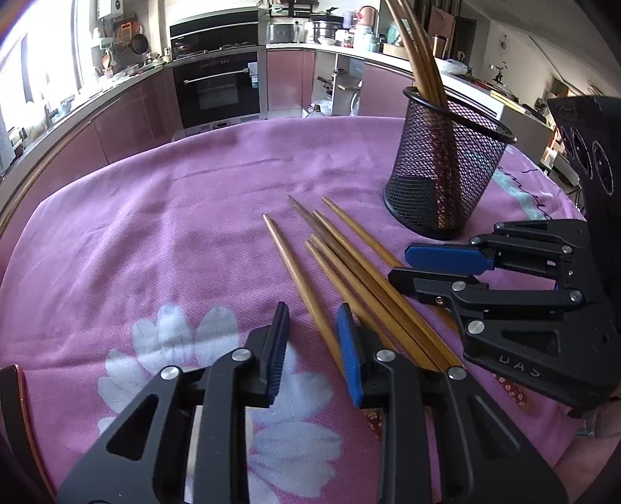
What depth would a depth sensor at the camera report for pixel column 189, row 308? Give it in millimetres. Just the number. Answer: 120
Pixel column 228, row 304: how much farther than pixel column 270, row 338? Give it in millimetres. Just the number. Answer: 36
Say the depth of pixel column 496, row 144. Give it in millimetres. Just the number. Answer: 100
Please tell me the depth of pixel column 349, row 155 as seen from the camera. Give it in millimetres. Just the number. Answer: 230
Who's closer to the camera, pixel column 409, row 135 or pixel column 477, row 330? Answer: pixel column 477, row 330
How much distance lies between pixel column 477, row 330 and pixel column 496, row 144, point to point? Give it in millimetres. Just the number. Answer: 109
